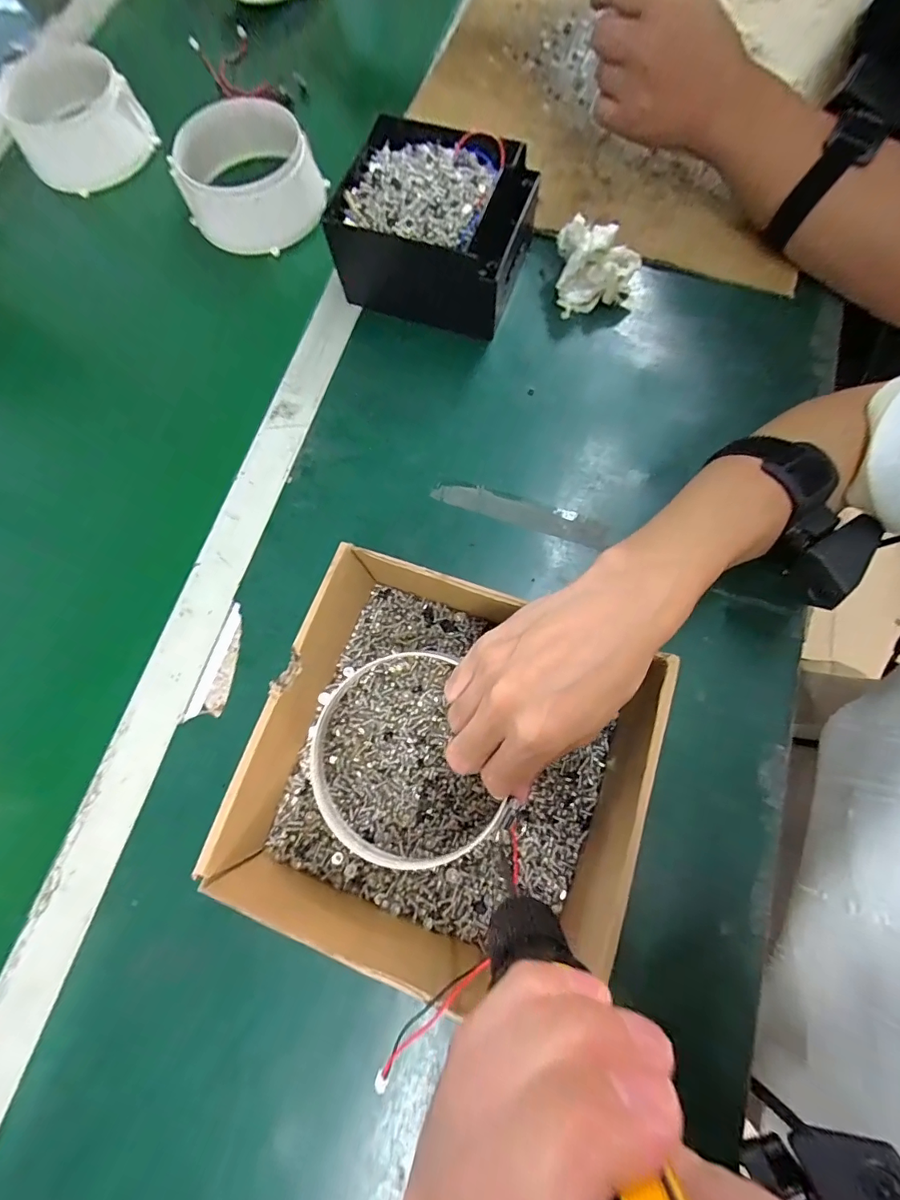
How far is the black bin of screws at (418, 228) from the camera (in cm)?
39.4
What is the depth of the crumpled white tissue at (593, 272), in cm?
39.3
